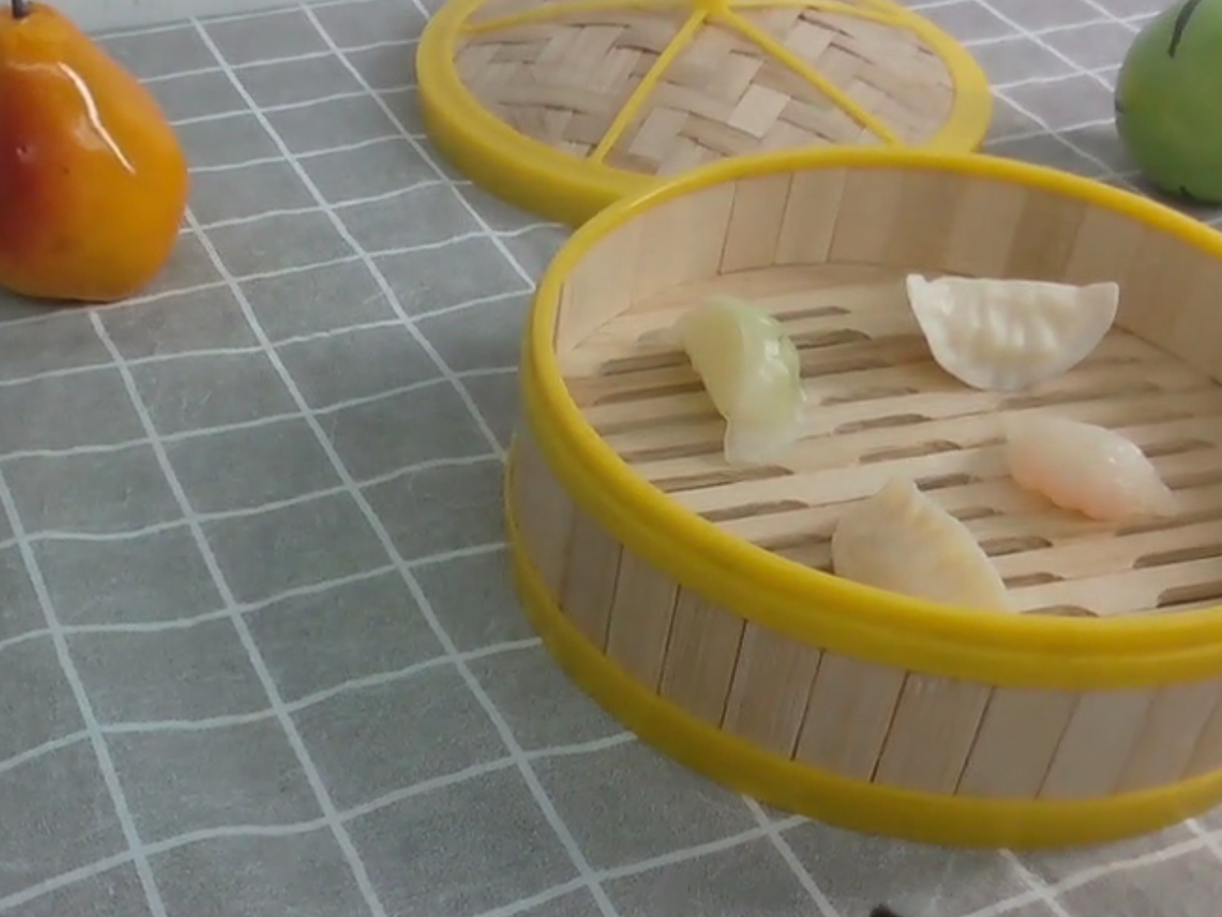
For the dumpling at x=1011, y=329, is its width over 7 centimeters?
nope
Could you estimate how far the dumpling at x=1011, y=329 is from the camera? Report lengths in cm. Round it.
approximately 48 centimeters
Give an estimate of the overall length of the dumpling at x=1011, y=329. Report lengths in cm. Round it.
approximately 5 centimeters
